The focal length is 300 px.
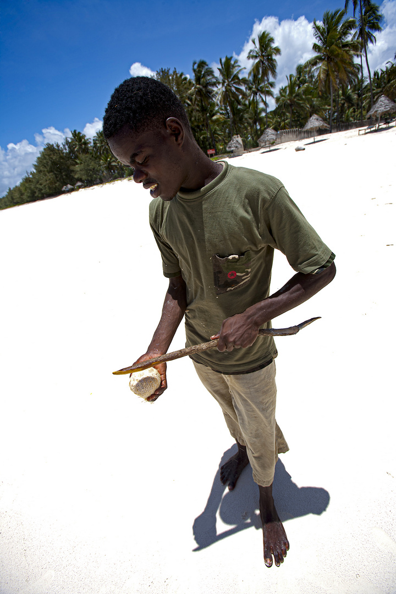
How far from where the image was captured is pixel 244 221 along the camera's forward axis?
3.73ft

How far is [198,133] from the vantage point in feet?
97.7

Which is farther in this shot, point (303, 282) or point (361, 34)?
point (361, 34)

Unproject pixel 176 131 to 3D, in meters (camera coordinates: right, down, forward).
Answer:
(-0.08, -0.63, 1.14)

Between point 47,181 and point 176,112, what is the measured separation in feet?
119

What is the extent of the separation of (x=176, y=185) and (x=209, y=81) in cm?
3254

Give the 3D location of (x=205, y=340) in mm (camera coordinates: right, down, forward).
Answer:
(38, 220, 1533)

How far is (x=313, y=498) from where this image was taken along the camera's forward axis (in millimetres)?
1841

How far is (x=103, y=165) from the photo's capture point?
3738 cm

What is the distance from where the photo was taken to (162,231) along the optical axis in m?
1.45

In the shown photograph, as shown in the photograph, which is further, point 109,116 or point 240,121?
point 240,121

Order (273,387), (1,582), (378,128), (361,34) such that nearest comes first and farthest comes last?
(273,387), (1,582), (378,128), (361,34)

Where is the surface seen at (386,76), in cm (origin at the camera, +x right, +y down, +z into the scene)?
(1941, -2269, 3097)

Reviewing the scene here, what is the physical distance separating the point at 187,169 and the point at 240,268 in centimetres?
45

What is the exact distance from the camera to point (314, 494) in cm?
185

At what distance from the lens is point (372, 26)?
25.6 meters

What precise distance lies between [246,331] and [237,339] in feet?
0.16

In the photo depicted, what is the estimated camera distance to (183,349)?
1.38m

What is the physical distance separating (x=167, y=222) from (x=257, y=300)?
545 millimetres

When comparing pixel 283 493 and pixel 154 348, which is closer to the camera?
pixel 154 348

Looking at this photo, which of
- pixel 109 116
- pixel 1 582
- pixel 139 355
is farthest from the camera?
pixel 139 355

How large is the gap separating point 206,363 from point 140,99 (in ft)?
3.91

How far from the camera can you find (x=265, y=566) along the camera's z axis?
162 cm
